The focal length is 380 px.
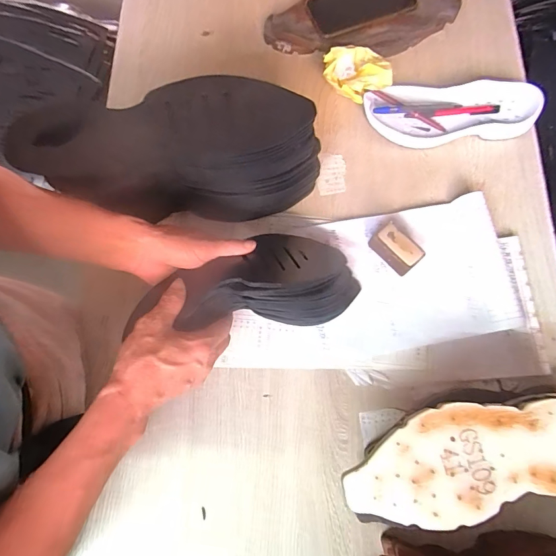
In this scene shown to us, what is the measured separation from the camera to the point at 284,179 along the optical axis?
470mm

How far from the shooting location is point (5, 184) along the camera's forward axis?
347mm

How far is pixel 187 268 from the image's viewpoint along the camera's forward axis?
1.384ft

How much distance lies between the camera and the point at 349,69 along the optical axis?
1.900ft

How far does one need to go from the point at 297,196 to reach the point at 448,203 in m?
0.225

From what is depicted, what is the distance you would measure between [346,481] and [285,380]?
0.157 metres

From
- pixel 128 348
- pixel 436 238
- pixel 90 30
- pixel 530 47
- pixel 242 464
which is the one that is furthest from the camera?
pixel 90 30

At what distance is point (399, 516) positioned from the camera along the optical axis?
36.1 cm

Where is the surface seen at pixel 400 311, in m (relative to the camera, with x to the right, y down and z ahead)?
(0.166, 0.045, 0.519)

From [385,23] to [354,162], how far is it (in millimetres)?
221

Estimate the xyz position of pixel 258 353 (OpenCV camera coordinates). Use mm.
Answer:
(-26, 101, 514)

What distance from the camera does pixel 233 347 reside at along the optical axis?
514 mm

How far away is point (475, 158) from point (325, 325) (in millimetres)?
359

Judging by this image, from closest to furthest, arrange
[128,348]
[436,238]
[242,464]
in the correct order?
[128,348]
[242,464]
[436,238]

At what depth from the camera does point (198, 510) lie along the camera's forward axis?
46.7 centimetres

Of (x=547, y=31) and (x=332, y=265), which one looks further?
(x=547, y=31)

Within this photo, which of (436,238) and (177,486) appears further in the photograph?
(436,238)

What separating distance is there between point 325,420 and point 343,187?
33.4 cm

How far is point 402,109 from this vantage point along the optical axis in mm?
577

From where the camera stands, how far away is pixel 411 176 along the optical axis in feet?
1.916

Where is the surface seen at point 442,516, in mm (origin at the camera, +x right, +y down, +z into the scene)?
(155, 225, 362)

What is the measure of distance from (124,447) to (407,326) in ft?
1.203
